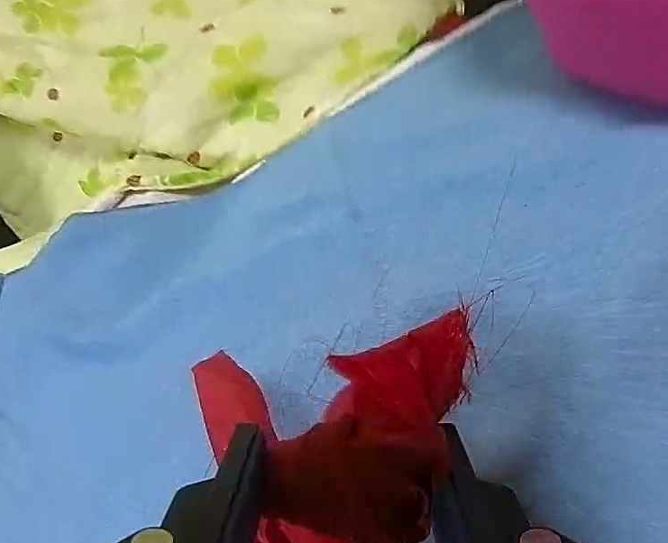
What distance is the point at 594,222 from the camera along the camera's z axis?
10.54 inches

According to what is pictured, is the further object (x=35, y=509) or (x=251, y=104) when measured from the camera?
(x=251, y=104)

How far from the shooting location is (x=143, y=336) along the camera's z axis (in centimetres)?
47.3

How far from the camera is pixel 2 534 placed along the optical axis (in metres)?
0.42

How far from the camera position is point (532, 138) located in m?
0.35

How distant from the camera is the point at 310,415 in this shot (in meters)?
0.29

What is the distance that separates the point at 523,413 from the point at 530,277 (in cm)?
7.8

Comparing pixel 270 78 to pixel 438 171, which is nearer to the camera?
pixel 438 171

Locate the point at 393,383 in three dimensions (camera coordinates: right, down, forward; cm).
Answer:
(1.4, 2.6, 12.9)

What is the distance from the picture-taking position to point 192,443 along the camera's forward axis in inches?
13.52

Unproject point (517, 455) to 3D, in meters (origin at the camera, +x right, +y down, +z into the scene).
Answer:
(0.075, 0.076, 0.211)

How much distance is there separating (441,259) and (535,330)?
0.09 meters

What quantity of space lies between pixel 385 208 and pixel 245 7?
0.48m

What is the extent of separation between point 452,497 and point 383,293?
238mm

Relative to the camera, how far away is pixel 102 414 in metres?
0.44

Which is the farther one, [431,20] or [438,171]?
[431,20]

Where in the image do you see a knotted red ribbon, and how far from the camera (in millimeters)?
(357, 494), 113 millimeters

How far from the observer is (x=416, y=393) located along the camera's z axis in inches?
5.03
